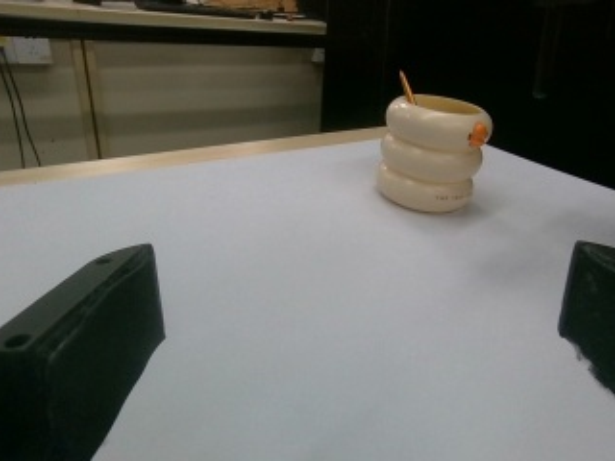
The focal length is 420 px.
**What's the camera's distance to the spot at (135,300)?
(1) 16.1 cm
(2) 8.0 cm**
(2)

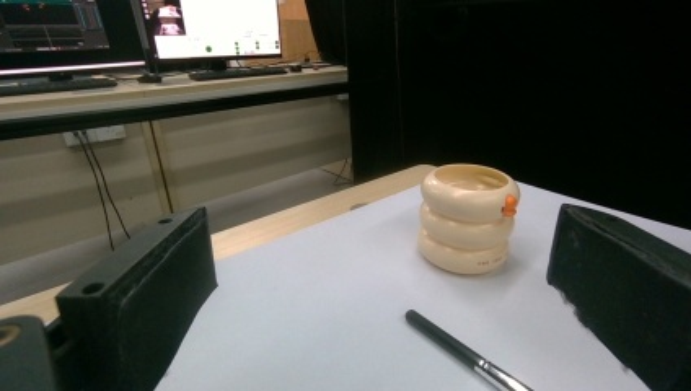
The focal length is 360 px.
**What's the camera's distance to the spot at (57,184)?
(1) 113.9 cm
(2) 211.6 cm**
(1)

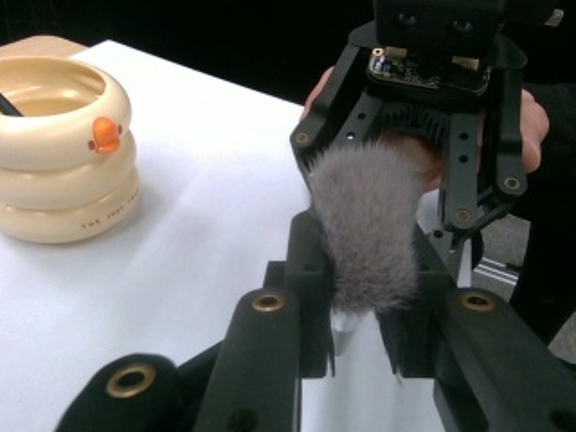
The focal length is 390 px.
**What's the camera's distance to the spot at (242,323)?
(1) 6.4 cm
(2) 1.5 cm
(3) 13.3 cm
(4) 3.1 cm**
(1)

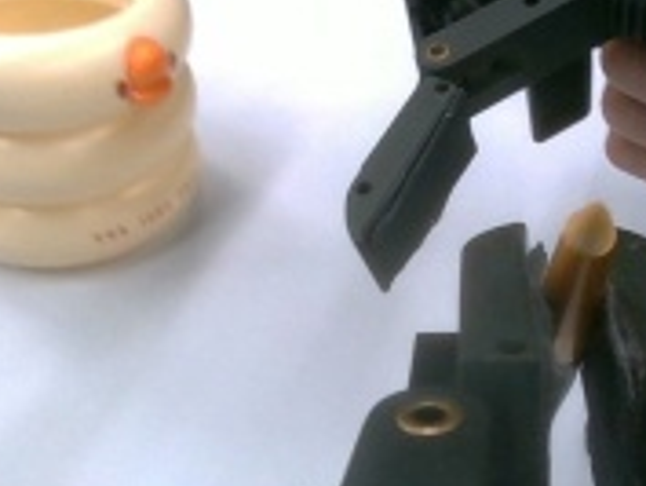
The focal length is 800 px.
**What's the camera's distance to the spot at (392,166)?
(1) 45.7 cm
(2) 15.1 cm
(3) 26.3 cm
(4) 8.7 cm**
(2)

